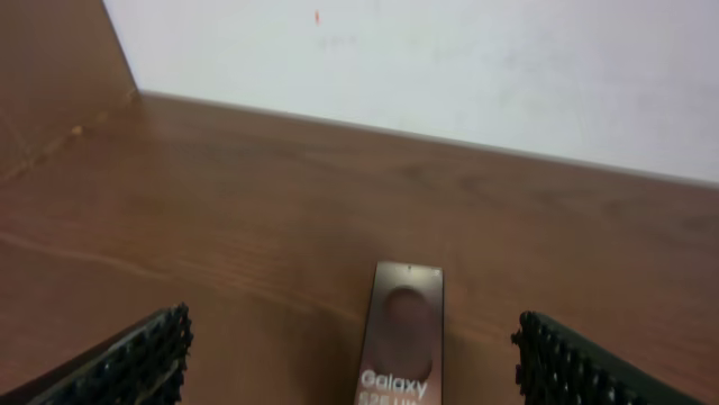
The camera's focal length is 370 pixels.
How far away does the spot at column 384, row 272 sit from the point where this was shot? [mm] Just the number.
406
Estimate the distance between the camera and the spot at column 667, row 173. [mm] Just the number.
576
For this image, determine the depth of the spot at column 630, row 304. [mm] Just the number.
399
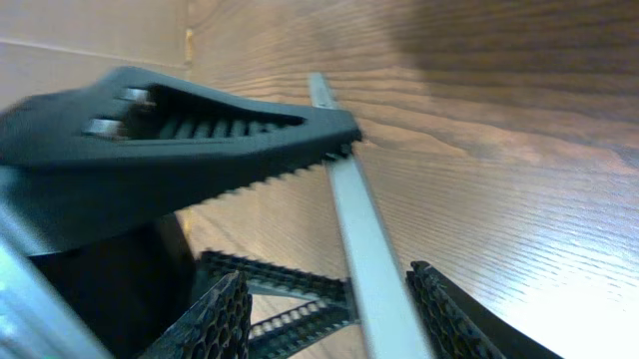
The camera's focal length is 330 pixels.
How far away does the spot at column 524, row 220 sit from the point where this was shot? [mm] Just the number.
197
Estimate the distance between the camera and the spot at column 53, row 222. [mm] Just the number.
61
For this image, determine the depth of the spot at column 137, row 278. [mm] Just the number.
107
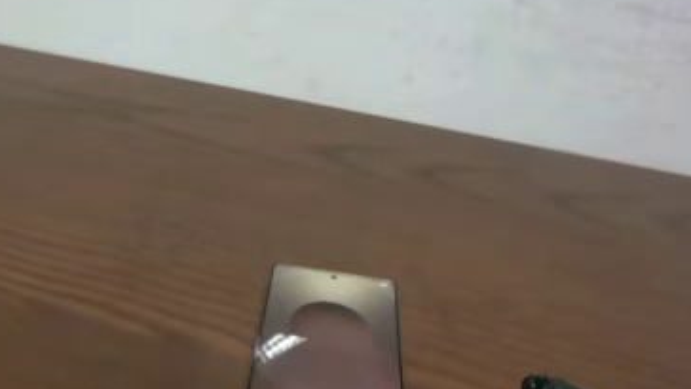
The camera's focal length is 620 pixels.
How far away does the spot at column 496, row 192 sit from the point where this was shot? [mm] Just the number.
530
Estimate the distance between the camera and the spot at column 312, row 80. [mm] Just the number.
615
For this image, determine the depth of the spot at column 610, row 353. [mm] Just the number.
388
